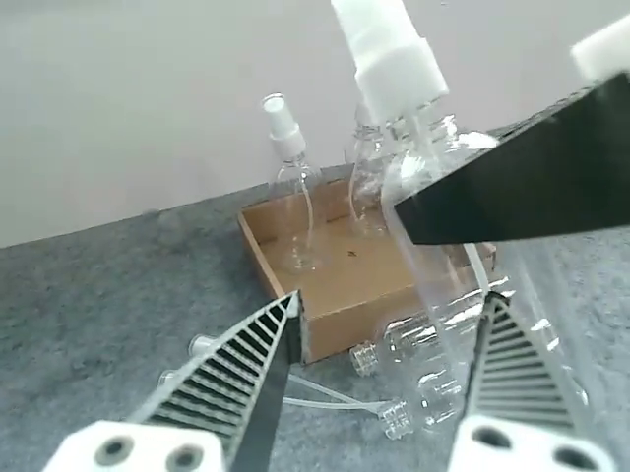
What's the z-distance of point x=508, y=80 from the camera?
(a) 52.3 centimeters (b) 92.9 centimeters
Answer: a
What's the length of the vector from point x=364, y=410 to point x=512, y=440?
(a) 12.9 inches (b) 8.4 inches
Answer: b
